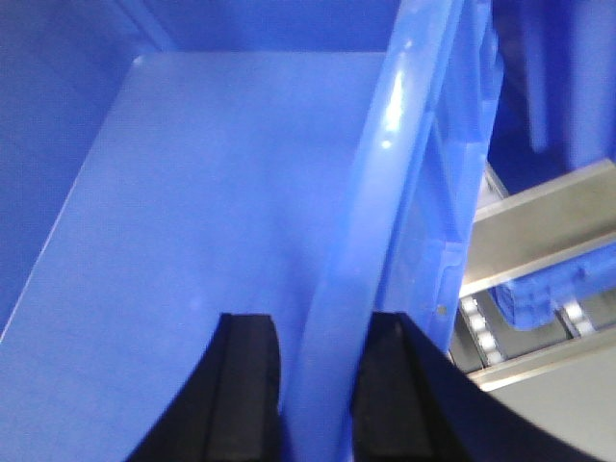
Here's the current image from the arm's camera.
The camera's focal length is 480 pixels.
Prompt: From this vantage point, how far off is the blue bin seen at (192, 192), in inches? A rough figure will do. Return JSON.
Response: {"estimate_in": 13}

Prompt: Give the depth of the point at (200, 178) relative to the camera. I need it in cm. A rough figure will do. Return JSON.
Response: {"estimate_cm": 34}

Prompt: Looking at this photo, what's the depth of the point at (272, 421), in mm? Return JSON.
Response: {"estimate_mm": 81}

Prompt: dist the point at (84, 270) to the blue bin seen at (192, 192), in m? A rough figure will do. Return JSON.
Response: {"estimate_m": 0.10}

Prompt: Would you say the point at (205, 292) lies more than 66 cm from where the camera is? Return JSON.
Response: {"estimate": false}

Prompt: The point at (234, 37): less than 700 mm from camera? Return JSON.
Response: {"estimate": true}

